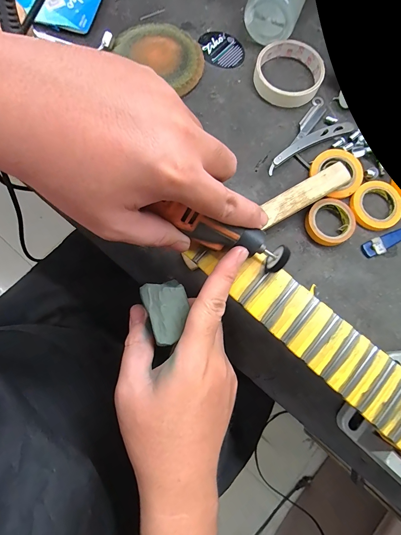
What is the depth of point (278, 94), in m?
0.342
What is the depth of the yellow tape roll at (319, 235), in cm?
31.3
